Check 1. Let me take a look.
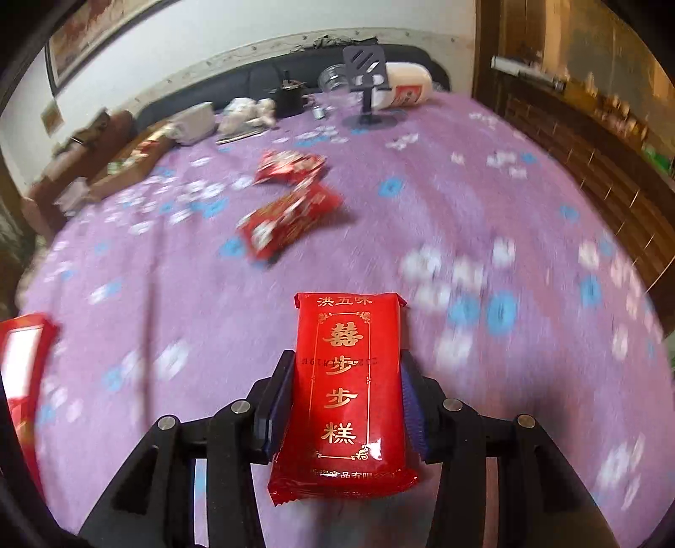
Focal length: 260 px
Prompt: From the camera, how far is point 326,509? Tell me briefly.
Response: It's roughly 3.3in from the lens.

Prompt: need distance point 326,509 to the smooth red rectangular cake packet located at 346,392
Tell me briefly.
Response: It's about 2.3in.

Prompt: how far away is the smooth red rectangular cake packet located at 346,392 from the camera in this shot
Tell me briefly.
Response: The smooth red rectangular cake packet located at 346,392 sits about 4.0in away.

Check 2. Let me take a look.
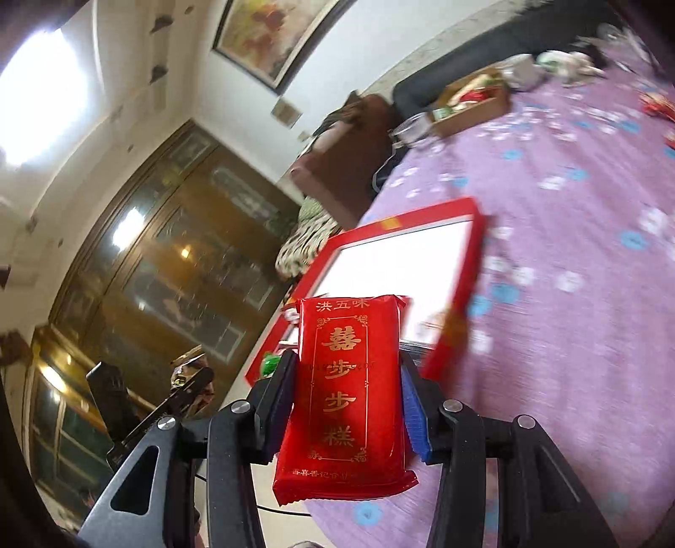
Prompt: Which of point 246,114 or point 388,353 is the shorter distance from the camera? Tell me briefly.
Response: The closer one is point 388,353.

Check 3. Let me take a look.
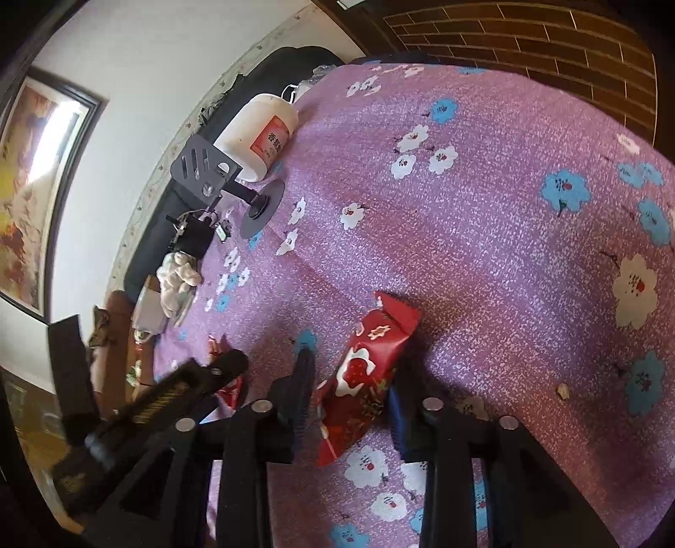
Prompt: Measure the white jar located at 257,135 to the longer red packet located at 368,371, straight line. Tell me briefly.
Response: Best guess: 11.1in.

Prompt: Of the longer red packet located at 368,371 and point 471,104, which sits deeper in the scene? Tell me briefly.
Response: Probably point 471,104.

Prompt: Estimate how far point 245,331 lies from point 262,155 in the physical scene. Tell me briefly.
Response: Around 8.1in.

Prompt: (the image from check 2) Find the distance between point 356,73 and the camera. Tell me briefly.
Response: It's 56.4in away.

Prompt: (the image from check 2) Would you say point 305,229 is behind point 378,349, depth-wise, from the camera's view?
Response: Yes

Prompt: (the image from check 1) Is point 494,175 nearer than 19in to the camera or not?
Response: Yes

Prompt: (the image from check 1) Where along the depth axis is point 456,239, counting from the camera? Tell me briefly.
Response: Its depth is about 6.6in.

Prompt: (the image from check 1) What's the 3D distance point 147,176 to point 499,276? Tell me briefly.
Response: roughly 19.5in

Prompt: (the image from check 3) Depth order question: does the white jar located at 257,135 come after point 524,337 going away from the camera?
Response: Yes

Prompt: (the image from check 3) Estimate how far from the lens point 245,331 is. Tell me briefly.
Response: 8.2in, roughly.

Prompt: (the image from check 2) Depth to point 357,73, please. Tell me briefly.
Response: About 56.3in.

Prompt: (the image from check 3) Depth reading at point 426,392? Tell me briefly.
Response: About 3.4in.

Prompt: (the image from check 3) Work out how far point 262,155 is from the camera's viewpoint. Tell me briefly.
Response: Around 10.6in.

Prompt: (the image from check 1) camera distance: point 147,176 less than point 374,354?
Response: No

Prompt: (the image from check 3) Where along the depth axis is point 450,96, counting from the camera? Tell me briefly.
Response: Roughly 5.2in from the viewpoint.

